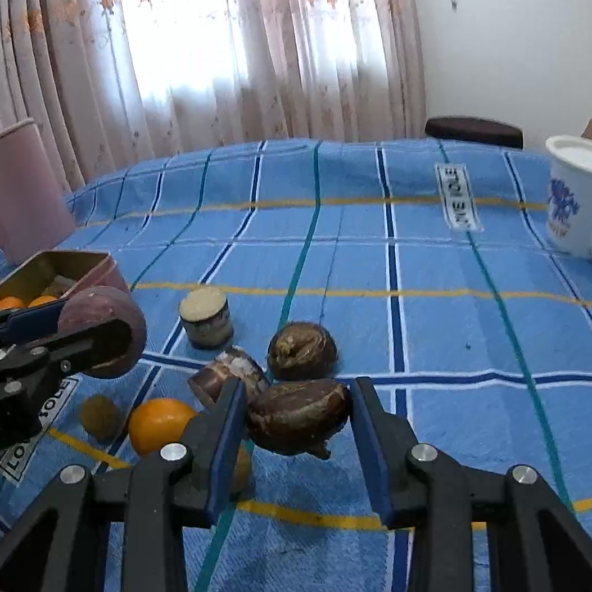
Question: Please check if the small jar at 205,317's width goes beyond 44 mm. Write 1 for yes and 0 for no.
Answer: 0

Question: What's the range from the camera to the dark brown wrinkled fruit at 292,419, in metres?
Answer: roughly 0.102 m

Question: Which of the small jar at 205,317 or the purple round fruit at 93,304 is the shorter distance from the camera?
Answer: the purple round fruit

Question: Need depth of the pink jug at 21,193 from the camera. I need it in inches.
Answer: roughly 15.0 in

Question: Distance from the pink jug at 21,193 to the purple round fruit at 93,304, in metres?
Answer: roughly 0.426 m

